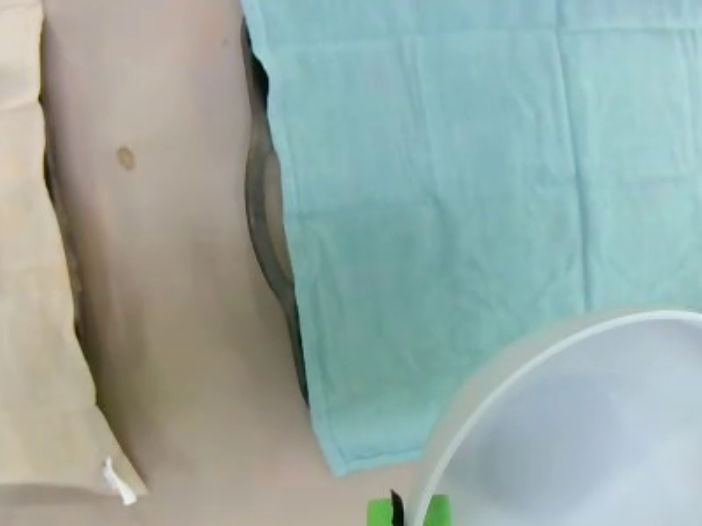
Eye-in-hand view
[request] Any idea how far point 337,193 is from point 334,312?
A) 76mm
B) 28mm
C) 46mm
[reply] A
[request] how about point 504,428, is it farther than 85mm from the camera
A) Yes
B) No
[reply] A
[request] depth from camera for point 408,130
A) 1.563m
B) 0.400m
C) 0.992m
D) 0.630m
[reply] B
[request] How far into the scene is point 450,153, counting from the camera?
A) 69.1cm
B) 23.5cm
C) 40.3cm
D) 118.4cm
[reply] C
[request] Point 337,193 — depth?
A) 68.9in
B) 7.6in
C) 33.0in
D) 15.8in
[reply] D
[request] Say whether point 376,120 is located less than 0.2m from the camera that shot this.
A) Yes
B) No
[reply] B
